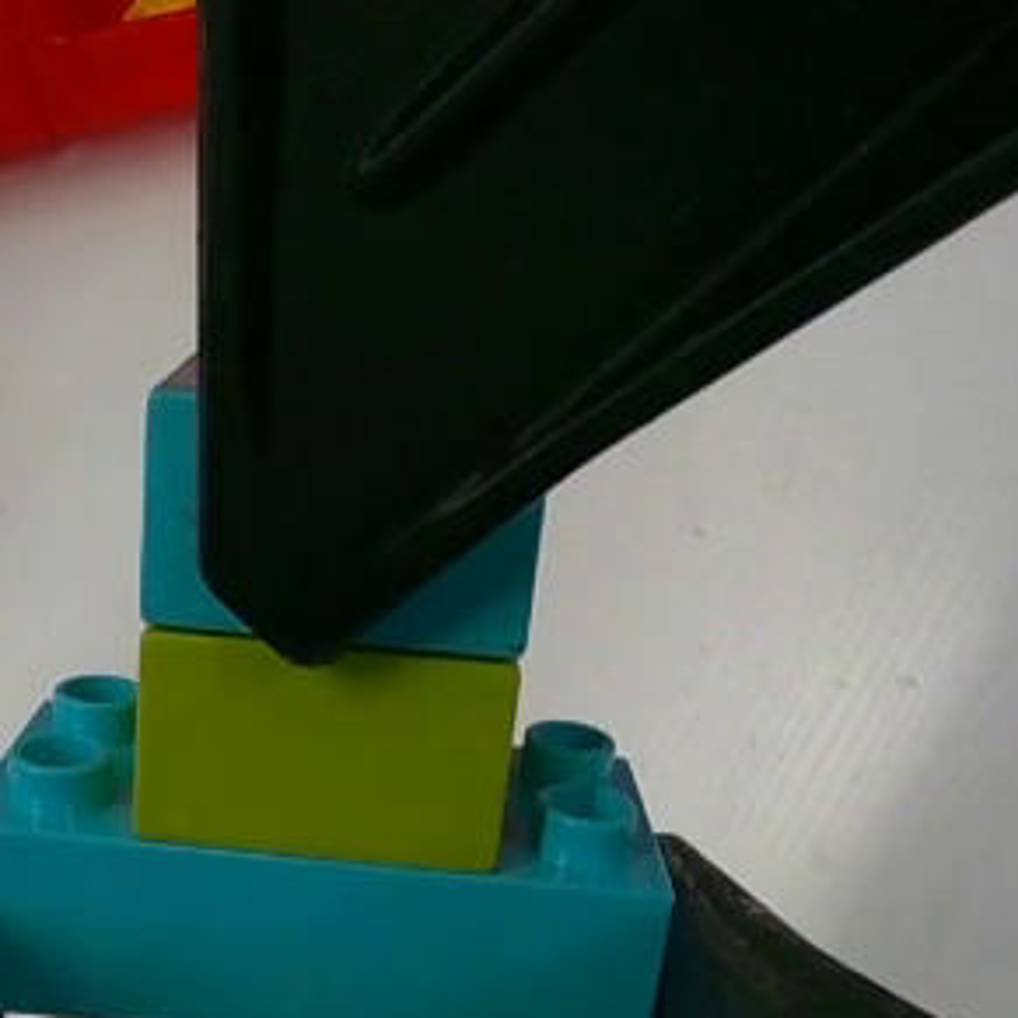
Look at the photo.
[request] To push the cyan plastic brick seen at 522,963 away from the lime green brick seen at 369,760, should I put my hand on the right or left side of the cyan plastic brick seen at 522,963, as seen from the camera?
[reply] left
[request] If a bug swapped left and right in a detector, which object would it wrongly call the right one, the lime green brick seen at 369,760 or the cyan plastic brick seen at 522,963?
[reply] the lime green brick
